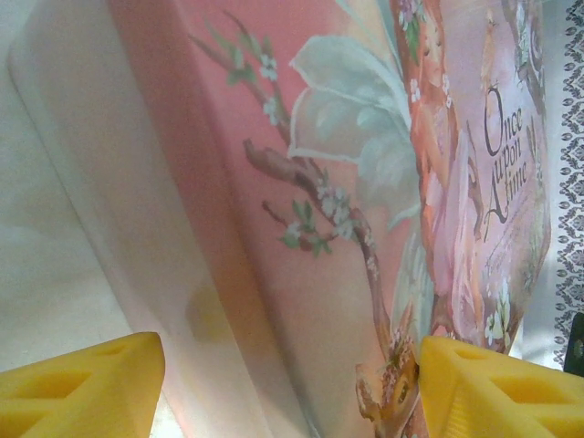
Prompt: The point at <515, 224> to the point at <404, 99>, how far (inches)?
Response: roughly 4.8 inches

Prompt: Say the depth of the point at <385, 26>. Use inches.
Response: roughly 3.3 inches

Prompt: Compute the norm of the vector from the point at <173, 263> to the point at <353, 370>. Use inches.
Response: roughly 1.8 inches

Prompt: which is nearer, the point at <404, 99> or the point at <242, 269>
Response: the point at <242, 269>

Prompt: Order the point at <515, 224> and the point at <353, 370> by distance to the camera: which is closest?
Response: the point at <353, 370>

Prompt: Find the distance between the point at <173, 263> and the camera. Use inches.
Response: roughly 3.2 inches

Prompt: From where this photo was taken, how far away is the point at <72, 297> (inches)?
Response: roughly 4.4 inches

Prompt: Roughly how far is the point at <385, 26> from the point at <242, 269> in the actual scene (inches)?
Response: roughly 2.5 inches

